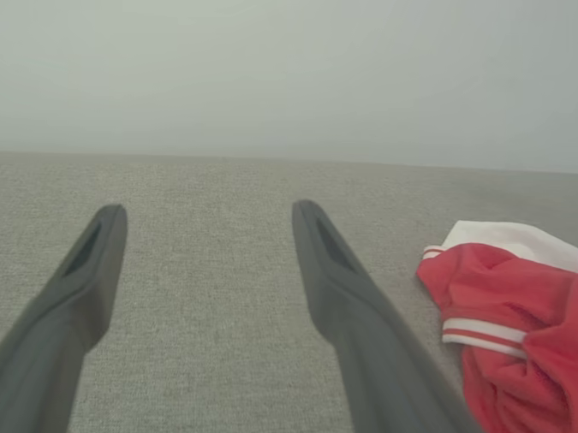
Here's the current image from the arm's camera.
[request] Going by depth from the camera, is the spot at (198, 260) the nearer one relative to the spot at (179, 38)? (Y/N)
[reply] Y
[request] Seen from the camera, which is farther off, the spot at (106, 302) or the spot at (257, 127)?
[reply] spot at (257, 127)
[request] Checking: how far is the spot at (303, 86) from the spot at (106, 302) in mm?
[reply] 575
